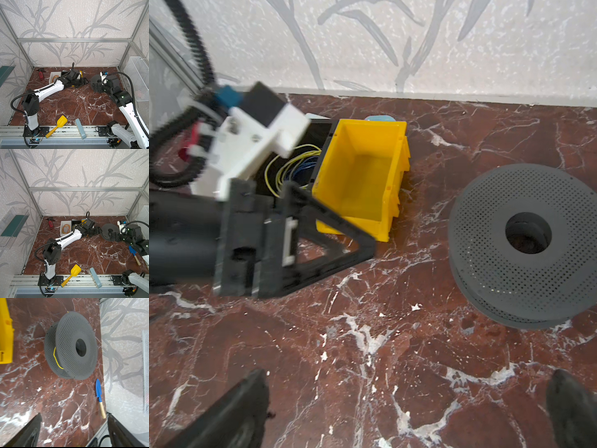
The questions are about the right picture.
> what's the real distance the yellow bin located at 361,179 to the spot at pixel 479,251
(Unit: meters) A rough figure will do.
0.26 meters
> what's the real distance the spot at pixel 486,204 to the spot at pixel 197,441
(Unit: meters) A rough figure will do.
0.36 meters
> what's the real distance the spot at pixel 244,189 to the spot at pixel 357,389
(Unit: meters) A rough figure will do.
0.30 meters
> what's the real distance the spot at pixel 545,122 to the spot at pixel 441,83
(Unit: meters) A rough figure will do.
0.22 meters
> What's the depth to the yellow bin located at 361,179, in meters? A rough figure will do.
0.52 meters
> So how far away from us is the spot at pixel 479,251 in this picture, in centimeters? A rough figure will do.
34 centimeters
